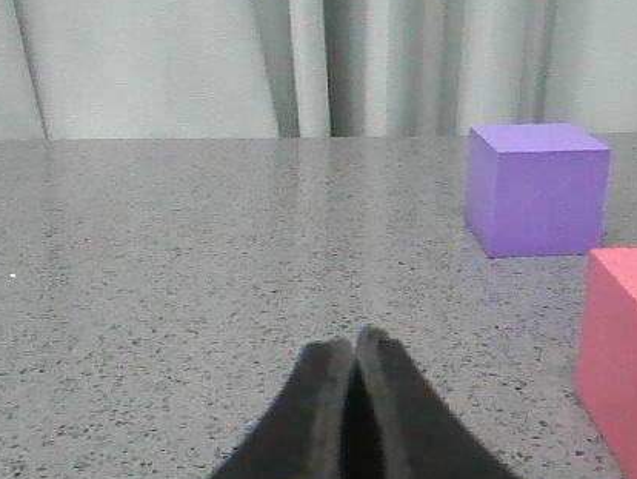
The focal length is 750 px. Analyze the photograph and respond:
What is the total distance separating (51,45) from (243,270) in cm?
34.9

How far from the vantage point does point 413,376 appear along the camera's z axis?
10.4 cm

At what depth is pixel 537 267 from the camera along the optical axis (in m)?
0.40

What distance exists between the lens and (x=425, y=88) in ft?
2.24

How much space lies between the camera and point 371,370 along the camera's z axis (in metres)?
0.11

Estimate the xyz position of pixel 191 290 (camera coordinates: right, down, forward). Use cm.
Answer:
(-6.3, 2.5, 37.8)

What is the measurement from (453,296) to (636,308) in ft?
0.45

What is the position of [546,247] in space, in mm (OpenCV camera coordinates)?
(124, 4, 406)

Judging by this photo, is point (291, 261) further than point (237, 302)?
Yes

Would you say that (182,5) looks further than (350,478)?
Yes

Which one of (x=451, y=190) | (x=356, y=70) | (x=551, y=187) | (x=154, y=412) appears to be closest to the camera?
(x=154, y=412)

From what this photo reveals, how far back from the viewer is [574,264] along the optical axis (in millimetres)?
398

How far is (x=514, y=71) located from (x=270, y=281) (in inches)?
14.58

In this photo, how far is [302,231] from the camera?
44.9 cm

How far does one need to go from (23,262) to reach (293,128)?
31.8cm

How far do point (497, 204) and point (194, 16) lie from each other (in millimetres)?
344

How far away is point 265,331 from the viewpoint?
1.106 ft

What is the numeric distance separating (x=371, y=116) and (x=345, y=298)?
33.6 centimetres

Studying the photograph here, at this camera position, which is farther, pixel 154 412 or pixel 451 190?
pixel 451 190

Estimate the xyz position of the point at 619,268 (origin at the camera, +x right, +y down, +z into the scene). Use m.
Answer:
(0.102, 0.010, 0.253)

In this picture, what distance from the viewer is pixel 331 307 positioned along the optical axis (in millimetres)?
358

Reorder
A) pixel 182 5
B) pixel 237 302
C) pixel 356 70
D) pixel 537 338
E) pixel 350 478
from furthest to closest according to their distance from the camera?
pixel 356 70 → pixel 182 5 → pixel 237 302 → pixel 537 338 → pixel 350 478

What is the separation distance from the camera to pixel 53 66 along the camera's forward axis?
643 mm
